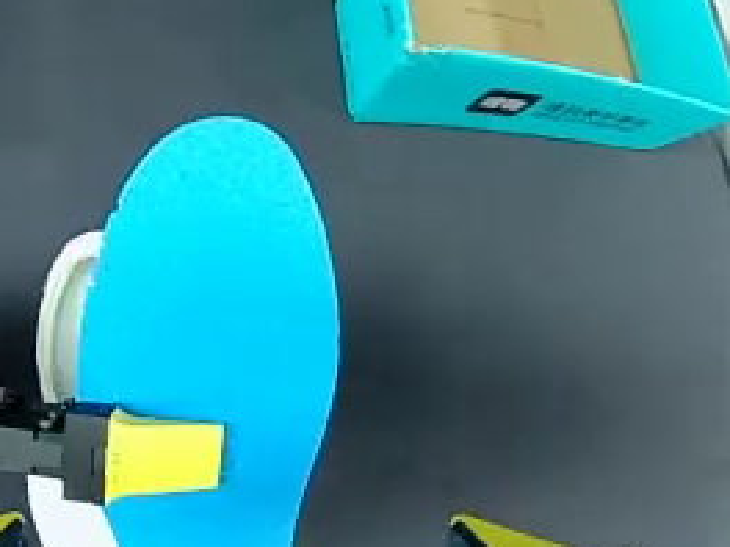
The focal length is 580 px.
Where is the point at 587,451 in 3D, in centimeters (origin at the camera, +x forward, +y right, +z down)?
(59.7, 25.7, 19.0)

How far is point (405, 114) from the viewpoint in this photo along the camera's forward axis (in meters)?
0.525

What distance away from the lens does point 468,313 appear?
55.9cm

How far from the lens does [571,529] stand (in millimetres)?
585

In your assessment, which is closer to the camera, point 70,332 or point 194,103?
point 70,332

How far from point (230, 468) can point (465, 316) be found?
398 mm

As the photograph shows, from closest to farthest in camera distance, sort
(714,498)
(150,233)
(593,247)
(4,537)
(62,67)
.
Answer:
(4,537), (150,233), (62,67), (593,247), (714,498)

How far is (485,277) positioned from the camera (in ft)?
1.864

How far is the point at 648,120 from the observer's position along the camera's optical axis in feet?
1.778

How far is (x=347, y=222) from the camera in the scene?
1.728 feet

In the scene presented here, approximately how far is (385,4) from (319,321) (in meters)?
0.322

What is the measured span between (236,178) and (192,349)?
5.9cm

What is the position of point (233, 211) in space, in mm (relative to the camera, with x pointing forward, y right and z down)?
(188, -43, -21)

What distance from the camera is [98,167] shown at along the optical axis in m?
0.460

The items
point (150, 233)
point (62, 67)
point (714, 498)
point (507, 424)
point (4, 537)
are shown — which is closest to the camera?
point (4, 537)

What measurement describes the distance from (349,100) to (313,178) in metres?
0.085

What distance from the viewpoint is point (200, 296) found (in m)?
0.184

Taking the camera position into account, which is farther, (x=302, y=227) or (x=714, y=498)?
(x=714, y=498)

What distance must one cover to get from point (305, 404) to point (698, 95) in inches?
24.00

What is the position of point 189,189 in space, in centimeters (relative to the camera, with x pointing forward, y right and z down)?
(18.4, -5.7, -2.8)

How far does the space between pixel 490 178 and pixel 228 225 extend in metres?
0.439

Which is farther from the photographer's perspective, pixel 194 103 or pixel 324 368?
pixel 194 103

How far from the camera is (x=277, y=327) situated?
19.2cm
